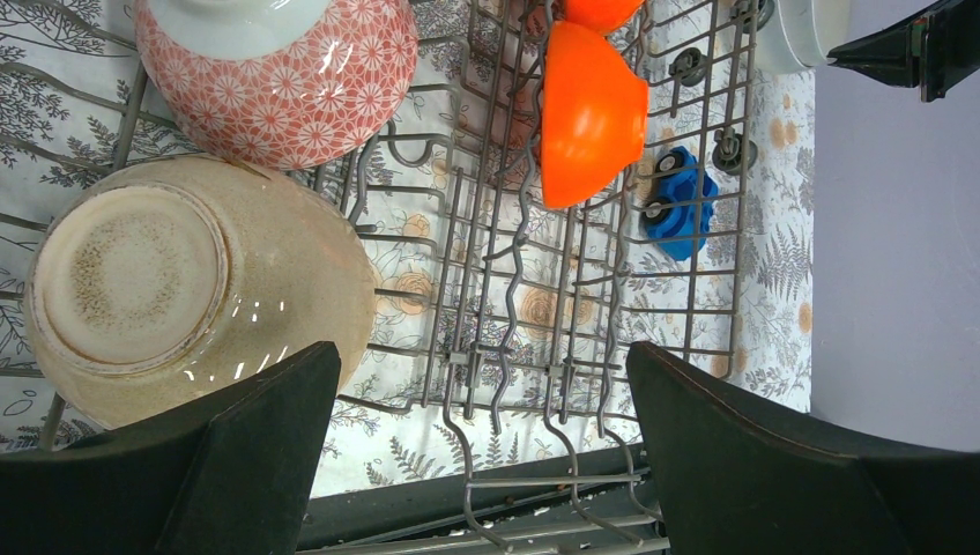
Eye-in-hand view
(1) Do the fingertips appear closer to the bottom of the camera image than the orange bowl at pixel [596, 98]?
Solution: yes
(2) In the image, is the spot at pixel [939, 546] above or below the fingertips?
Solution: below
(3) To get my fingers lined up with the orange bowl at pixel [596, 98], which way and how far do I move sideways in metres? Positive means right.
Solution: 0.059
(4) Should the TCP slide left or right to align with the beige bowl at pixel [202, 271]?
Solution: left
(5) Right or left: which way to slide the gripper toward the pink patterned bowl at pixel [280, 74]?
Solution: left
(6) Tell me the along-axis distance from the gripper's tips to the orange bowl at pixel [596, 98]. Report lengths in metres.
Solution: 0.168
